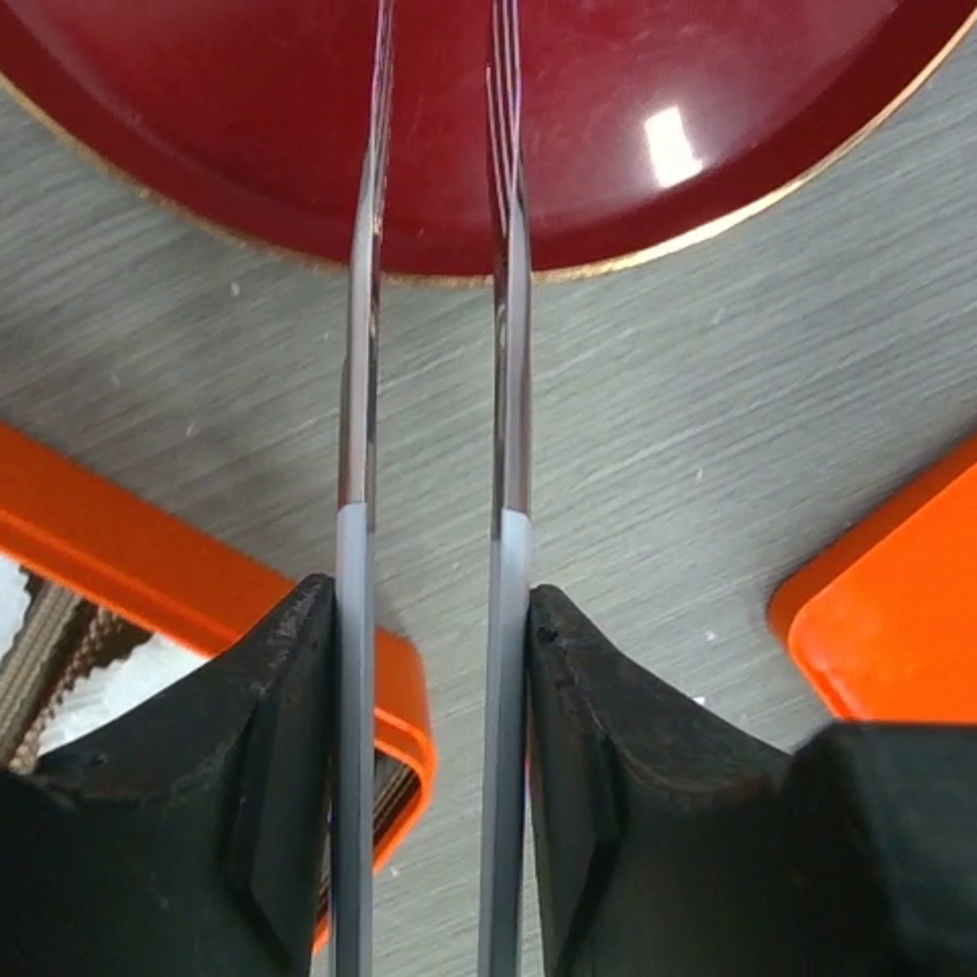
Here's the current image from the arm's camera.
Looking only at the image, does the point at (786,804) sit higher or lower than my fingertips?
lower
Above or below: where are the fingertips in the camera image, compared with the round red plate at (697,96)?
below
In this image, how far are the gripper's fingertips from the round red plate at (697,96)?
16.5 cm
